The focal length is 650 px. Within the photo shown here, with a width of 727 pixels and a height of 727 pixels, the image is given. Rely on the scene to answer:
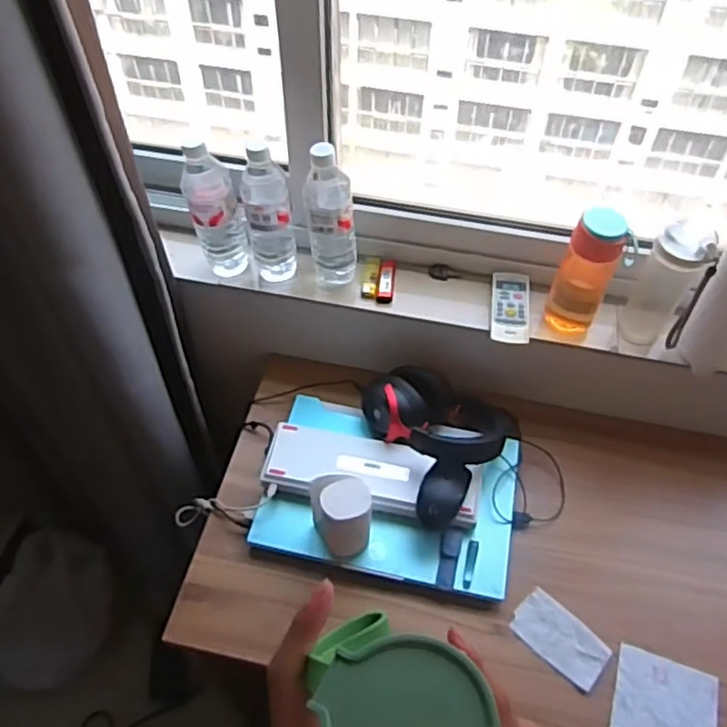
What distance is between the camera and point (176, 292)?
3.395 feet

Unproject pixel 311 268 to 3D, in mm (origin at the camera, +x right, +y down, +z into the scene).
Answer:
(-81, -147, 1013)

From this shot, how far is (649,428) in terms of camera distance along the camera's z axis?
3.509ft

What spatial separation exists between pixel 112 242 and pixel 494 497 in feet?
2.030

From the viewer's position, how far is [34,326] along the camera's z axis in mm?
980

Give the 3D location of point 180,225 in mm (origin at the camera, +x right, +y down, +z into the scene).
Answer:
(-296, -222, 1053)

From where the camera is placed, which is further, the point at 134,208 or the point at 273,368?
the point at 273,368

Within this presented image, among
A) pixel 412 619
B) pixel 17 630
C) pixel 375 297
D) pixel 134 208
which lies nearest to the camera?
pixel 134 208

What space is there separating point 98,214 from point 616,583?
83.6 cm

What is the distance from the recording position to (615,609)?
89.4 centimetres

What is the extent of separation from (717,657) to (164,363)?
0.876 metres

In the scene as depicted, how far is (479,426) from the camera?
1.029m

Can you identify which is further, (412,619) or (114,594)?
(114,594)

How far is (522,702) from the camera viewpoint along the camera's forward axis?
81.9cm

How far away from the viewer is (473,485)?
932 mm

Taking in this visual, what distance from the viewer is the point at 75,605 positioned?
4.867 feet

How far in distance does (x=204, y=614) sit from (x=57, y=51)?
687 millimetres

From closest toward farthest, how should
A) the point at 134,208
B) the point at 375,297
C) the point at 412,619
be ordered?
the point at 134,208, the point at 412,619, the point at 375,297

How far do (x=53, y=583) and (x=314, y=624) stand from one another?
143.2 centimetres

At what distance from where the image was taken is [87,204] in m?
0.742

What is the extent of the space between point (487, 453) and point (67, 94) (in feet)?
2.276

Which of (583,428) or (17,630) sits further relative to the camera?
(17,630)

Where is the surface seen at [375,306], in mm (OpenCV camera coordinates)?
(19, -87, 1003)
